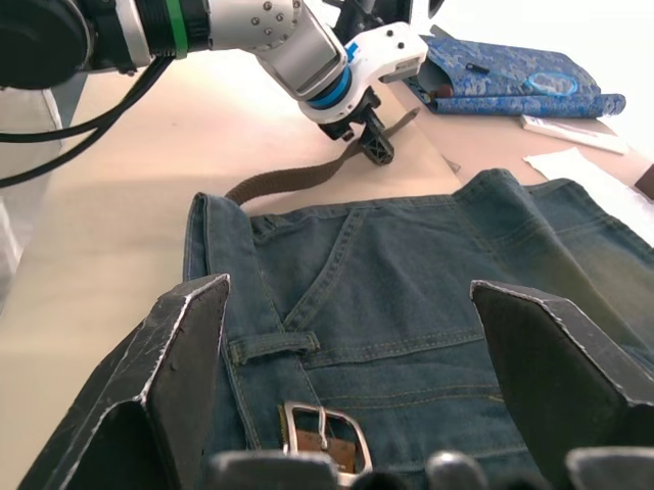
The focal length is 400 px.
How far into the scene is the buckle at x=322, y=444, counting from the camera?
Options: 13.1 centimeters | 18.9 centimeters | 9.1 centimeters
18.9 centimeters
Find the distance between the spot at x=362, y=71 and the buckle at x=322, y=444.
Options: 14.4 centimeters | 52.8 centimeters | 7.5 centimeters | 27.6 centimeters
27.6 centimeters
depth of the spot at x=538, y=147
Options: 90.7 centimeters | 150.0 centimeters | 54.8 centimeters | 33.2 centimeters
54.8 centimeters
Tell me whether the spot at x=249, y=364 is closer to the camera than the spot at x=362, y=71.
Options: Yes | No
Yes
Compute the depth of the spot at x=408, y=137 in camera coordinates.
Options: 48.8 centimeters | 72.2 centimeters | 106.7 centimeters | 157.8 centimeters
48.8 centimeters
